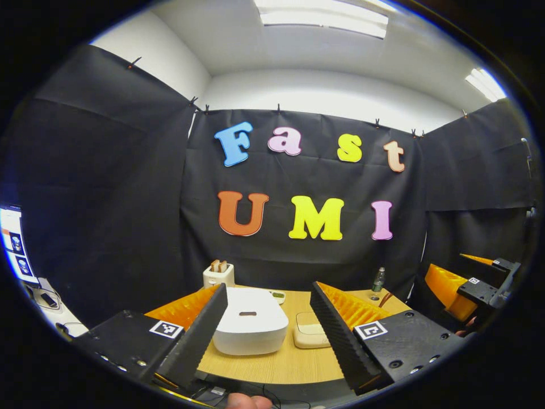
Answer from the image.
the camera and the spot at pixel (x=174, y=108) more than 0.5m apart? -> yes
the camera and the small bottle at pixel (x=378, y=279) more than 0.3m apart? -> yes
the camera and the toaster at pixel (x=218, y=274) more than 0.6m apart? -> yes
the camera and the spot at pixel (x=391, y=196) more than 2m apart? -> no
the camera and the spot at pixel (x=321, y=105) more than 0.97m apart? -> yes
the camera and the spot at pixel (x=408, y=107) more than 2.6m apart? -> no
